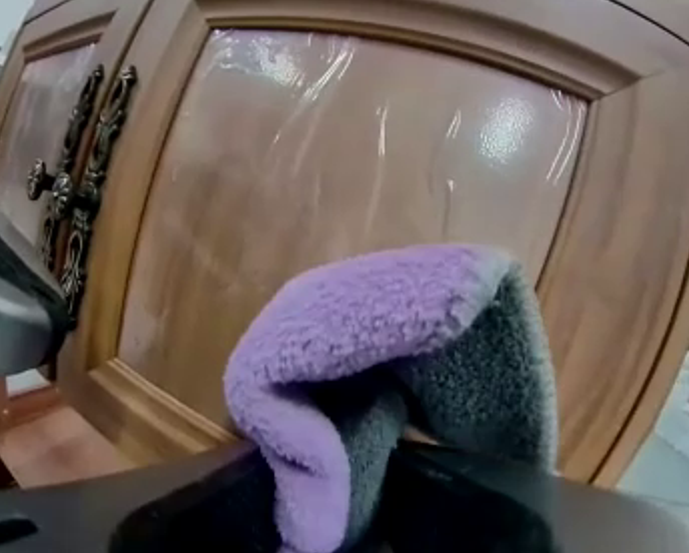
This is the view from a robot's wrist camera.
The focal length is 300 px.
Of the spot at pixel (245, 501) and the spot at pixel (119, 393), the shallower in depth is the spot at pixel (245, 501).
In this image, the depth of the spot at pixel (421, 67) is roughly 9.9 centimetres.
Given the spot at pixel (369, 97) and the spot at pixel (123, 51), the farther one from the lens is the spot at pixel (123, 51).
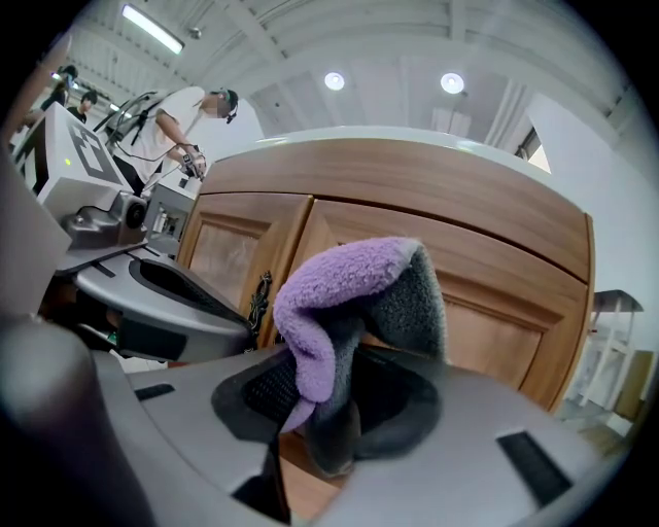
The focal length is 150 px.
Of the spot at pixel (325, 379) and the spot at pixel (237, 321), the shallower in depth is the spot at pixel (325, 379).
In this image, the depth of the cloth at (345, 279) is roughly 5.5 centimetres.
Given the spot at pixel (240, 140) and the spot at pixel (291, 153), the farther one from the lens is the spot at pixel (240, 140).
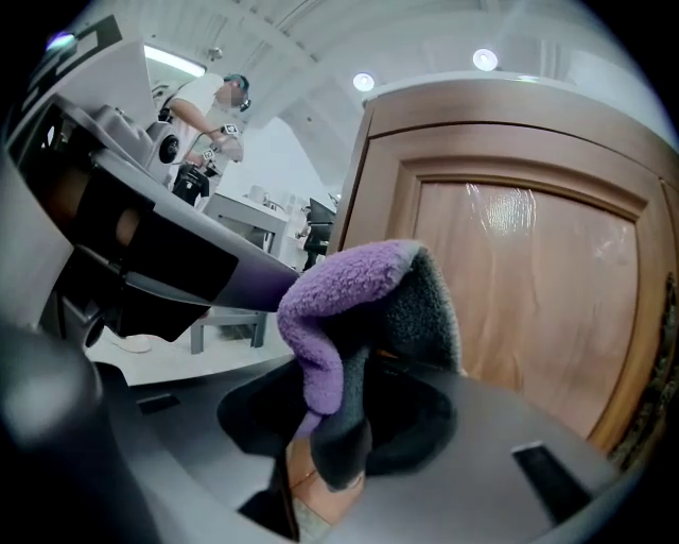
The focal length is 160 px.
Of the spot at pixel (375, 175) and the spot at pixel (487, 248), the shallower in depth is the spot at pixel (487, 248).
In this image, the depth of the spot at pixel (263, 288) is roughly 6.8 centimetres.
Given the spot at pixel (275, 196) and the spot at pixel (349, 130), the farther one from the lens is the spot at pixel (349, 130).
